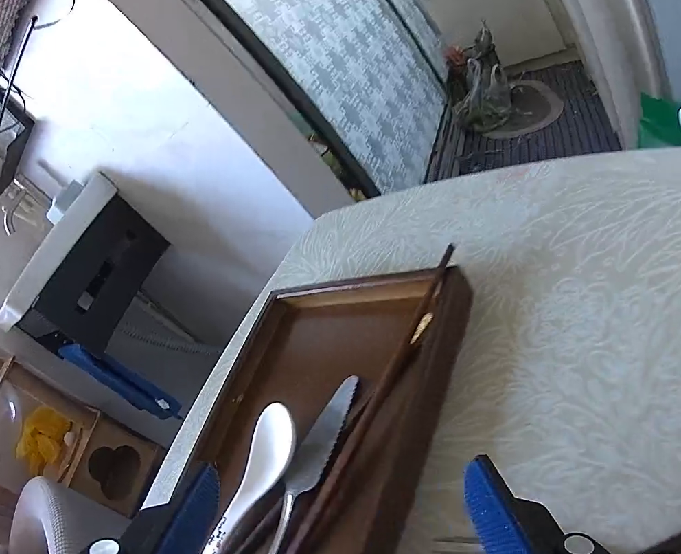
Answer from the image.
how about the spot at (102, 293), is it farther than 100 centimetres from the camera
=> No
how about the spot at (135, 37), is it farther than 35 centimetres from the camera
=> Yes
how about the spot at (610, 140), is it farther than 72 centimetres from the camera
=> Yes
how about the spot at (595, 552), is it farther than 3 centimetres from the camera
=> Yes
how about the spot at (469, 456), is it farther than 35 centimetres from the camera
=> No
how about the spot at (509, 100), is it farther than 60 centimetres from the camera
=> Yes
